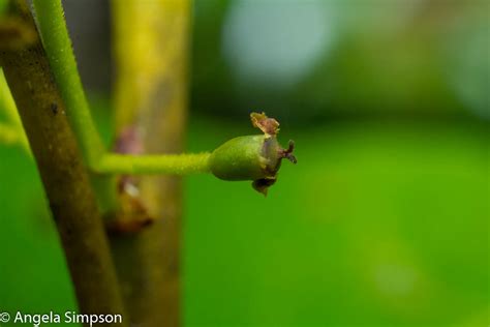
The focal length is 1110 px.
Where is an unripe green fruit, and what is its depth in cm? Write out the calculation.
Location: (250, 159)
Endpoints: (209, 162), (294, 157)
Size in pixels = √((294 - 209)² + (162 - 157)²) = 85 px
Physical size ≈ 1.2 cm
Depth = focal length · physical size / size in pixels = 1110 · 1.2 / 85 = 15.7 cm
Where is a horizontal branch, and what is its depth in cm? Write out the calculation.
Location: (154, 164)
Endpoints: (94, 167), (208, 164)
Size in pixels = √((208 - 94)² + (167 - 164)²) = 114 px
Physical size ≈ 1.7 cm
Depth = focal length · physical size / size in pixels = 1110 · 1.7 / 114 = 16.6 cm
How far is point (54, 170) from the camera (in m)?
0.165
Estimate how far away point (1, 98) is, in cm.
18.7
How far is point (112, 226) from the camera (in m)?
0.203
